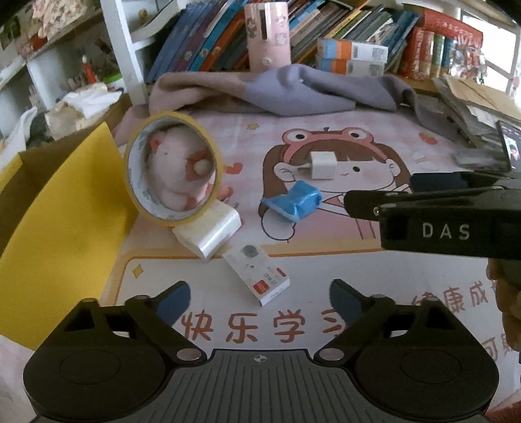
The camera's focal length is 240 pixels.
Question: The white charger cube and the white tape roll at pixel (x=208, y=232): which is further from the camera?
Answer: white charger cube

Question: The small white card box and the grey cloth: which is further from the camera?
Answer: grey cloth

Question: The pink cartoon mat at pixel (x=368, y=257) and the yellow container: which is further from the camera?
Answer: pink cartoon mat

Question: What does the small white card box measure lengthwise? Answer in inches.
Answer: 2.2

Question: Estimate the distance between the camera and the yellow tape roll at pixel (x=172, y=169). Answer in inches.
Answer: 7.4

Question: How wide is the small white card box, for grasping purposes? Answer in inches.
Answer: 1.2

